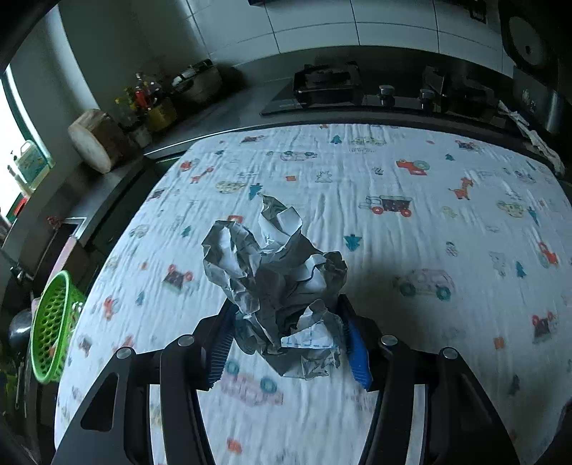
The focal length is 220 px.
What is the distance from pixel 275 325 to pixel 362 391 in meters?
0.088

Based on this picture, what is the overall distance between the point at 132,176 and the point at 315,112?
23.47 inches

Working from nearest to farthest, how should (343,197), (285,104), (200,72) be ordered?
1. (343,197)
2. (285,104)
3. (200,72)

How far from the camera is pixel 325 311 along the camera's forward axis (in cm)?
9.3

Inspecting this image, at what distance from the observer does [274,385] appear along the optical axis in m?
0.136

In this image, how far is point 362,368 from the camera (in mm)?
67

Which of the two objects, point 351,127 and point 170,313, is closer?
point 170,313

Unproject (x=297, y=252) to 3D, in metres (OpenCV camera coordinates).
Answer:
(0.006, 0.004, 0.108)

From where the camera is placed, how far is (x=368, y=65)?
1.938ft

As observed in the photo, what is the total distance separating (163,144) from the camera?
587mm

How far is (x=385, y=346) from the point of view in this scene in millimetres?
68

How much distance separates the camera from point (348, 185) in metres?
0.235

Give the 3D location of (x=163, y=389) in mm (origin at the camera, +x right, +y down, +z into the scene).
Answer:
(-36, 42, 46)

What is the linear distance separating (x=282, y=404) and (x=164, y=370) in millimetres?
109

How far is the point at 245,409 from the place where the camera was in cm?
12.7

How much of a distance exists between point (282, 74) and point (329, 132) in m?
0.673

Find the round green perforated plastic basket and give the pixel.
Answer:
(49, 332)

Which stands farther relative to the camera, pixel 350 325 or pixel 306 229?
pixel 306 229
